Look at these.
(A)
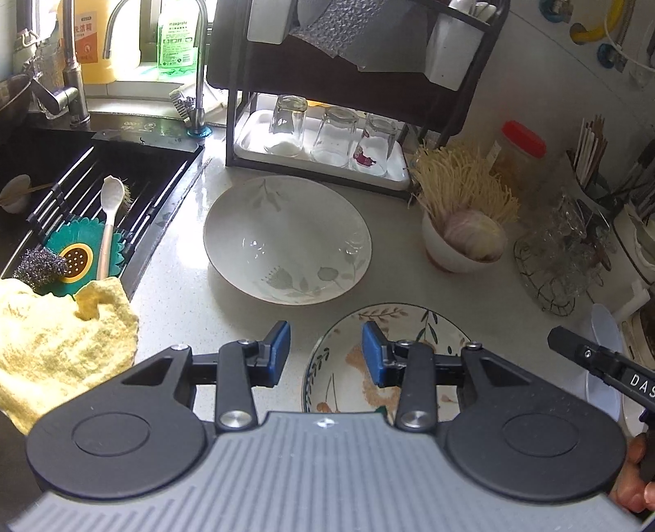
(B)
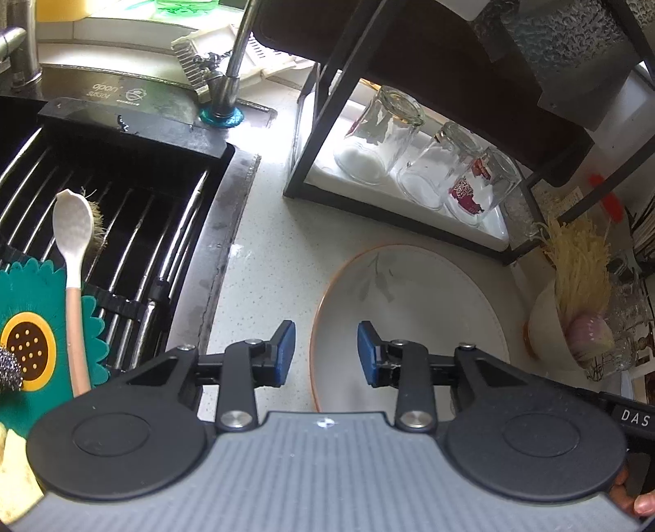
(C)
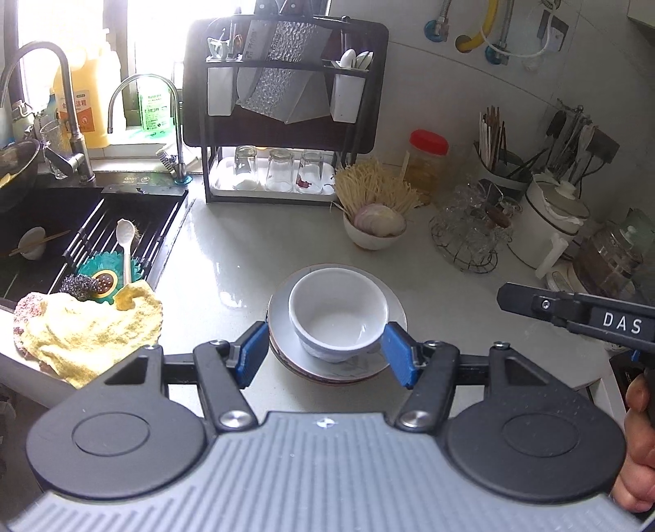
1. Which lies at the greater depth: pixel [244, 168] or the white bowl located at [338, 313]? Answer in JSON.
{"answer": "pixel [244, 168]"}
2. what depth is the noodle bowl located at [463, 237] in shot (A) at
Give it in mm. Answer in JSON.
{"answer_mm": 322}
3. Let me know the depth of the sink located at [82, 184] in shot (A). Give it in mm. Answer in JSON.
{"answer_mm": 411}
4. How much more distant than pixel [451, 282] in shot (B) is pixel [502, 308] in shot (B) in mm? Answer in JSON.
{"answer_mm": 65}
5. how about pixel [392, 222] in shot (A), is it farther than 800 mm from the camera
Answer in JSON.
{"answer": false}
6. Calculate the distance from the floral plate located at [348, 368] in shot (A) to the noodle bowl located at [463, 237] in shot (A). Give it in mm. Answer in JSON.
{"answer_mm": 191}
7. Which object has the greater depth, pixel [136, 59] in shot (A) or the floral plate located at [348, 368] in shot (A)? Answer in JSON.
{"answer": "pixel [136, 59] in shot (A)"}
